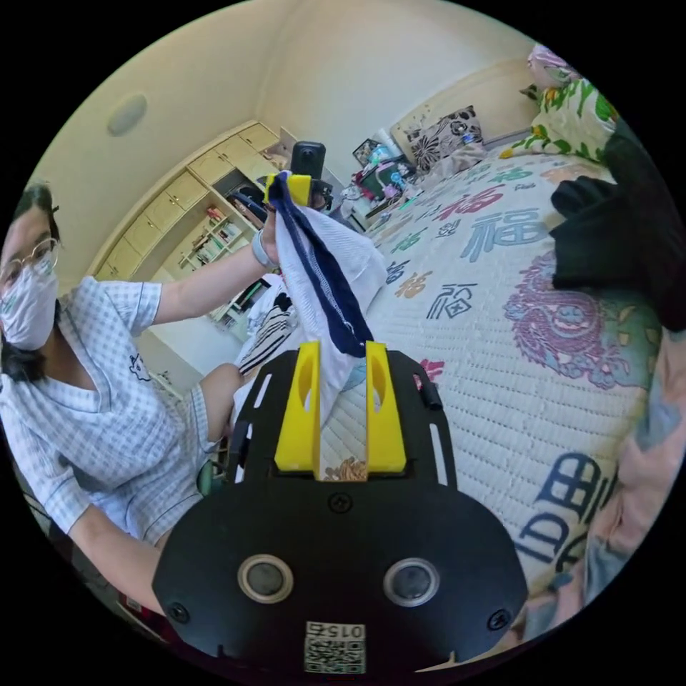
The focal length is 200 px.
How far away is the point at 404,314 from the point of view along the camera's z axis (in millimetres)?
272

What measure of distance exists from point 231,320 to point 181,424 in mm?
2284

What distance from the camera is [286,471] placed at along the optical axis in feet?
0.188

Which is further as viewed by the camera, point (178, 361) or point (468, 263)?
point (178, 361)

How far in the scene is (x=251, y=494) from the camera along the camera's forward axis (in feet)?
0.144

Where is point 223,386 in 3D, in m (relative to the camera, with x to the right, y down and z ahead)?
(-0.432, 0.138, 0.649)

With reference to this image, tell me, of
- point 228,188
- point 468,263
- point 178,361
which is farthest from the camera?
point 178,361

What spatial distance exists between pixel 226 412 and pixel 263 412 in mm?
698

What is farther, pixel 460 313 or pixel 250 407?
pixel 460 313

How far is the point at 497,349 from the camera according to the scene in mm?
139

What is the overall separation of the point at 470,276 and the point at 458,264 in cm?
4.4

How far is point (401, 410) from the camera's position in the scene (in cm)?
7.6

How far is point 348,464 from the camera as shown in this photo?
0.570ft

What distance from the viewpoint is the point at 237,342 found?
2745mm

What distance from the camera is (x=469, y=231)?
0.280 m

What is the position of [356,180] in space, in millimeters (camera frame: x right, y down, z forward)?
(156, -1769, 1670)

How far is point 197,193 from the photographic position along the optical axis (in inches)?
68.23

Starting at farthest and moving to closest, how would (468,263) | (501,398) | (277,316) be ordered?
(277,316) → (468,263) → (501,398)

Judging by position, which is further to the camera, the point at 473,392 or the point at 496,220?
the point at 496,220

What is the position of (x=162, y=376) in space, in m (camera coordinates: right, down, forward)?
(-2.210, 0.353, 1.860)

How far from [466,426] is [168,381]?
2918 mm

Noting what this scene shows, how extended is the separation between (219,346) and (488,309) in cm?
320.9

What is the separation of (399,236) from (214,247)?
2.890 m
